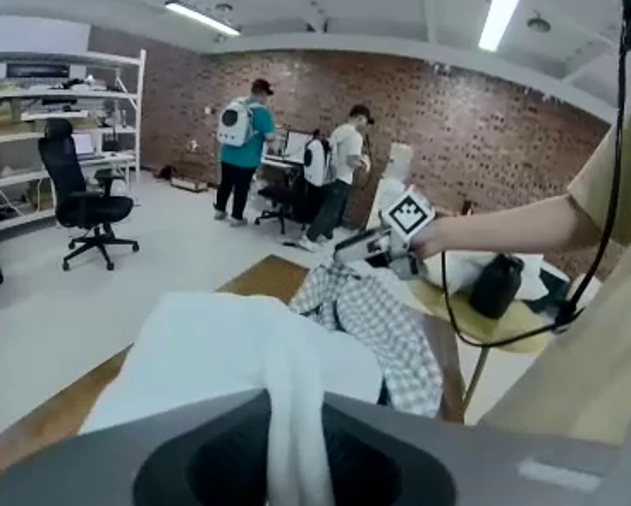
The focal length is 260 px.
The surface at (379, 100) — depth in feet? Just the number. 9.0
Which is more close to camera, the surface at (353, 97) or the surface at (394, 243)? surface at (394, 243)
How far into the scene is the surface at (451, 136), counting from the camera in feet? Just the number. 8.7
Is the surface at (485, 145) nearer the camera than the surface at (324, 166), or is it the reverse? surface at (324, 166)
depth of the surface at (61, 215)
Answer in feet. Just the number. 3.4
